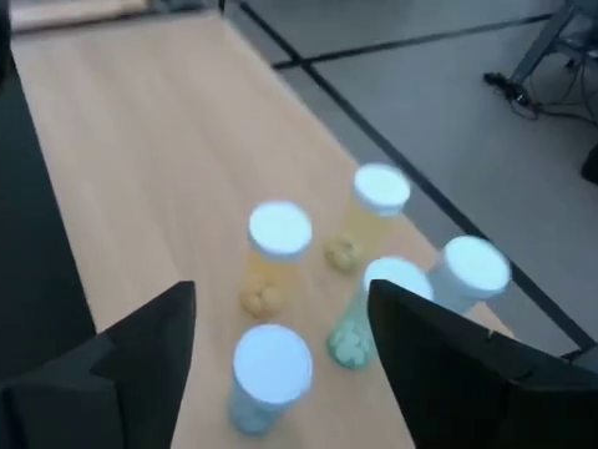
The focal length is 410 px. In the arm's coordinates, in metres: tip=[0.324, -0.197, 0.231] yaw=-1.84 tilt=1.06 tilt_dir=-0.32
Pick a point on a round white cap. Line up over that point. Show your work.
Round white cap: pixel (272, 362)
Spot straight below the gripper: (264, 348)
Error right in the picture ≈ 0.002 m
Error up in the picture ≈ -0.005 m
Picture right, in the arm's axes = (cos(yaw), sin(yaw)) = (cos(-1.84), sin(-1.84)) = (-0.266, -0.964)
Picture up, in the arm's axes = (-sin(yaw), cos(yaw)) = (0.964, -0.266)
Move = error right · picture right + error up · picture up = 0.002 · (-0.266, -0.964) + (-0.005) · (0.964, -0.266) = (-0.005, -0.001) m
New position = tip + move = (0.324, -0.197) + (-0.005, -0.001) = (0.319, -0.198) m
Length of the move = √((-0.005)² + (-0.001)²) = 0.005 m
Lined up to begin with (within 0.02 m)? 0.005 < 0.02, so yes
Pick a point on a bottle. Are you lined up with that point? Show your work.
Bottle: pixel (380, 195)
Spot straight below the gripper: (264, 348)
Error right in the picture ≈ 0.056 m
Error up in the picture ≈ 0.076 m
Picture right, in the arm's axes = (cos(yaw), sin(yaw)) = (cos(-1.84), sin(-1.84)) = (-0.266, -0.964)
Picture up, in the arm's axes = (-sin(yaw), cos(yaw)) = (0.964, -0.266)
Move = error right · picture right + error up · picture up = 0.056 · (-0.266, -0.964) + 0.076 · (0.964, -0.266) = (0.058, -0.074) m
New position = tip + move = (0.324, -0.197) + (0.058, -0.074) = (0.382, -0.271) m
Length of the move = √(0.058² + (-0.074)²) = 0.094 m
Lined up (within 0.02 m)? 0.094 ≥ 0.02, so no
